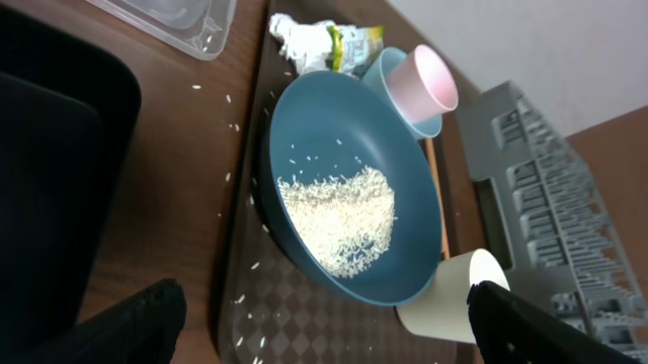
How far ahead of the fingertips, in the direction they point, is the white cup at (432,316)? 12.8 cm
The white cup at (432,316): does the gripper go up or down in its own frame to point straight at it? Down
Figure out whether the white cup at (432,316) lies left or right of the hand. Right
